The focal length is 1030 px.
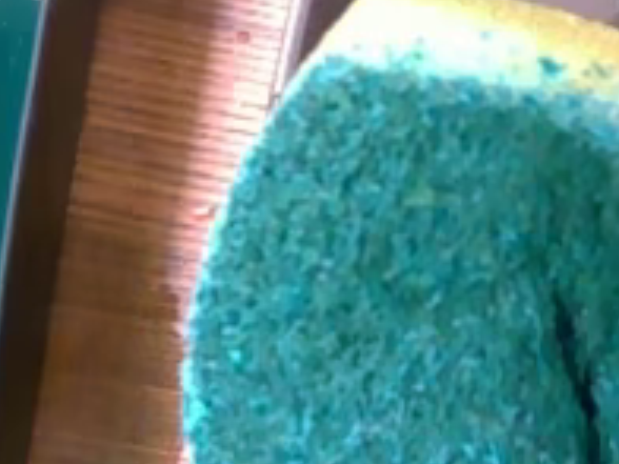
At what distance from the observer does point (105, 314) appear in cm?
25.3

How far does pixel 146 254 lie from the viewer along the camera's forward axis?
0.249 m

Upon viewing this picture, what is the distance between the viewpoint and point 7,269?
0.760ft

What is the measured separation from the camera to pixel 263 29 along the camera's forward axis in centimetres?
23.8

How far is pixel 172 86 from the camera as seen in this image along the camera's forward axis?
244mm

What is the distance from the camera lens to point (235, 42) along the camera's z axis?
0.240m

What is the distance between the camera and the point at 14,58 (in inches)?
9.76

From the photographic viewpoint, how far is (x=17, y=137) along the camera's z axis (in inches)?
9.80

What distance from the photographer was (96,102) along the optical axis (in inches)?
9.75
